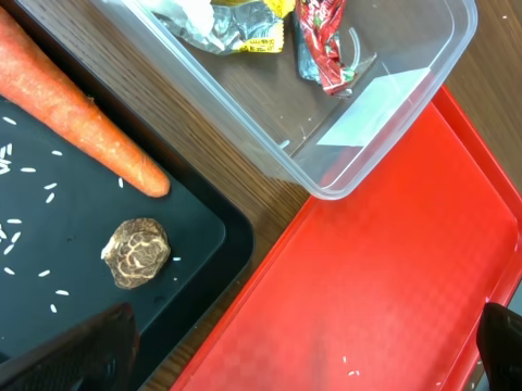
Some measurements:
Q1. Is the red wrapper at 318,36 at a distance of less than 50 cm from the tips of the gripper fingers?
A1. yep

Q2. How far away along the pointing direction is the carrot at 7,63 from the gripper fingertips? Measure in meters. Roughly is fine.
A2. 0.12 m forward.

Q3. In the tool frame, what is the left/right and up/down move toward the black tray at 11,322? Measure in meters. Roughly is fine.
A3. To center the black tray at 11,322 on the tool axis, the gripper moves 0.18 m left and 0.09 m down.

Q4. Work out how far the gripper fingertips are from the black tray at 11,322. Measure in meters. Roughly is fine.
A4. Estimated at 0.22 m.

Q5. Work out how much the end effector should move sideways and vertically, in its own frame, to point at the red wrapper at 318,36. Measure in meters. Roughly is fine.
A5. It's 0.01 m right and 0.06 m up in the gripper's frame.

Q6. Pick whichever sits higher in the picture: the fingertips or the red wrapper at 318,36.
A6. In the picture, the red wrapper at 318,36 appears higher than the fingertips.

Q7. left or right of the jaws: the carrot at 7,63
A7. I'm going with left.

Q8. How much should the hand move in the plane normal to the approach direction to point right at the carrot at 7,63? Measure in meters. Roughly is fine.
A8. In the end effector's frame, pointing the fingers straight at the carrot at 7,63 calls for a shift of 0.15 m left and 0.05 m up.

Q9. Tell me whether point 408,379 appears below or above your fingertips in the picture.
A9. In the picture, point 408,379 is below the fingertips.

